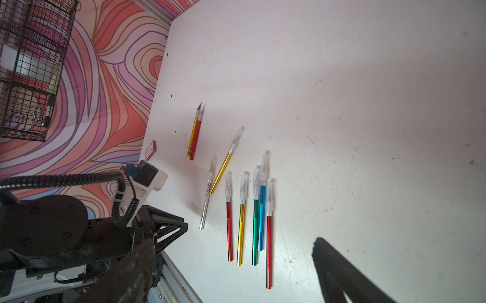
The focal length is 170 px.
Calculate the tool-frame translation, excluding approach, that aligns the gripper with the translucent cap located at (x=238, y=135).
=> 0.5 cm right, 3.8 cm down
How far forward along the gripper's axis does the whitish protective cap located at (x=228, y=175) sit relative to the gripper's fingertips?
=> 22.4 cm
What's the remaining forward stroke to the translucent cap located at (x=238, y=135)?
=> 25.7 cm
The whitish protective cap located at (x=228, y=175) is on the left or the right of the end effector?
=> Left
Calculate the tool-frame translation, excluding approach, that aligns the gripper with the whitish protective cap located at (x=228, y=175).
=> 1.5 cm left, 10.5 cm down
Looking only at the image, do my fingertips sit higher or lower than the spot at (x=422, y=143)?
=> Lower
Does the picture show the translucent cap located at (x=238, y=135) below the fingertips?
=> No
